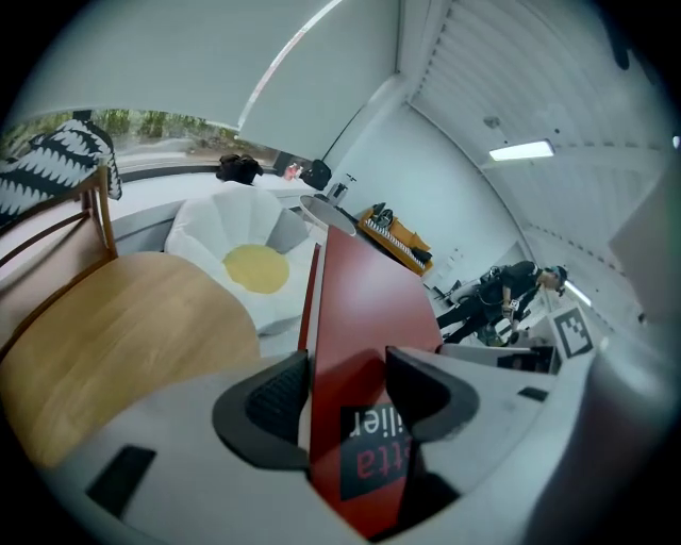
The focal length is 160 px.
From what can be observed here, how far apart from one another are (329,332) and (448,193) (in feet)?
12.544

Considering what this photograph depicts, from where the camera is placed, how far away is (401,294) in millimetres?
149

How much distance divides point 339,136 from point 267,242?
2103 mm

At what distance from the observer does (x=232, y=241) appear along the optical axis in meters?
0.791

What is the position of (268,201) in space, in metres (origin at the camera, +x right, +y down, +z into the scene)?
(-0.488, -0.435, 0.936)

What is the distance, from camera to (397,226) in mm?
3164

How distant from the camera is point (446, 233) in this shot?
3.184 m

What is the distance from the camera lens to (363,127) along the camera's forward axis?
6.188ft

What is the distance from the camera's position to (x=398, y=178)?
2.886 m

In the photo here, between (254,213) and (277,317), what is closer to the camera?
(277,317)

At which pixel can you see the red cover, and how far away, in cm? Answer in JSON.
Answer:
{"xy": [368, 310], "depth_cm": 12.4}

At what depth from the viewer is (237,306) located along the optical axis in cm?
37.8

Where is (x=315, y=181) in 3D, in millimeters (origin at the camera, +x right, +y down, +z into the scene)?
(-400, -1217, 2050)

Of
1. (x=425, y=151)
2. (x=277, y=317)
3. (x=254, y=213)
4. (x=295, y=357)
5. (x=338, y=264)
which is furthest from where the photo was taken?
(x=425, y=151)

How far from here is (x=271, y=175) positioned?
1471mm

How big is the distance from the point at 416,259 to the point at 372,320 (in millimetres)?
3279

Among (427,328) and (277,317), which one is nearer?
(427,328)

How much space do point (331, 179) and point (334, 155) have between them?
0.381 metres
